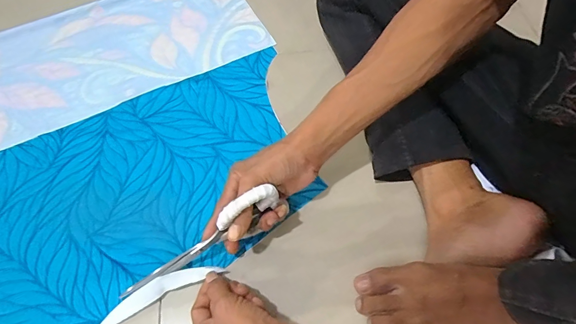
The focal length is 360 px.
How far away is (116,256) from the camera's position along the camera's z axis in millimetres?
419

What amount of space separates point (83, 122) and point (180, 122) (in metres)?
0.143

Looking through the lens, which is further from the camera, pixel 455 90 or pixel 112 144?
pixel 112 144

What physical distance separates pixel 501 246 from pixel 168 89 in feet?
1.552

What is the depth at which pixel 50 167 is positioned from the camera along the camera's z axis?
0.486 meters

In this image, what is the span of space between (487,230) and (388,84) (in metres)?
0.179

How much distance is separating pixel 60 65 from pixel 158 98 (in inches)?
7.46

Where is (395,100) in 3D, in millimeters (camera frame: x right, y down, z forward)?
(114, -66, 379)

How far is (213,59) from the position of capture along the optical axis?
1.848 feet

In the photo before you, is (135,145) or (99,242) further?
(135,145)

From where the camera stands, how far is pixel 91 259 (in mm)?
424

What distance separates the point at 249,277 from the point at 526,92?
1.195 feet

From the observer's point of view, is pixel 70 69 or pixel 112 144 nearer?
pixel 112 144

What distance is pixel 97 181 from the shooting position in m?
0.473

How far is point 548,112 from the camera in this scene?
0.963 feet

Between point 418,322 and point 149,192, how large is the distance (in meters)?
0.344

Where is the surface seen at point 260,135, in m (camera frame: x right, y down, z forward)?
(-0.038, -0.037, 0.494)

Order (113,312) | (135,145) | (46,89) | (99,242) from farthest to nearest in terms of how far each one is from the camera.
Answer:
(46,89)
(135,145)
(99,242)
(113,312)

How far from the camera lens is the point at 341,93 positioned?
37.2 centimetres

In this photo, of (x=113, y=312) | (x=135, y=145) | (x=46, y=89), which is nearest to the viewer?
(x=113, y=312)

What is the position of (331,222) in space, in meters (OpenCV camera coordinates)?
(0.052, 0.074, 0.434)

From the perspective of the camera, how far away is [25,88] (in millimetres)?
555

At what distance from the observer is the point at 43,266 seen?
0.424 m
